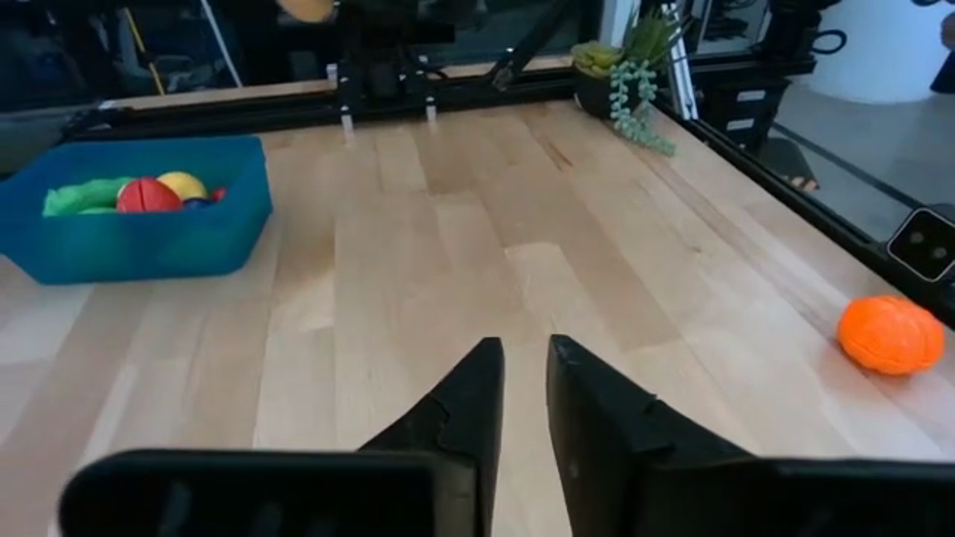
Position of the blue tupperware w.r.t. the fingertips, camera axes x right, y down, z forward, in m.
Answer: (-0.310, -0.038, 0.248)
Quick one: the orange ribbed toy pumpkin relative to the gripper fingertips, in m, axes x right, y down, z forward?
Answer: (0.238, 0.017, 0.180)
